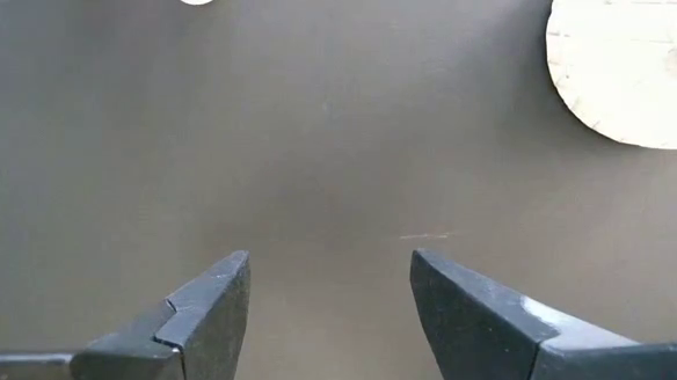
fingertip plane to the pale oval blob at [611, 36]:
134 millimeters.
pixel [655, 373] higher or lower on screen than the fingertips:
Lower.
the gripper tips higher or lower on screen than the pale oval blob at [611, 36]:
Lower.
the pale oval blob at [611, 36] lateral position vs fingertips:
160 millimeters right.
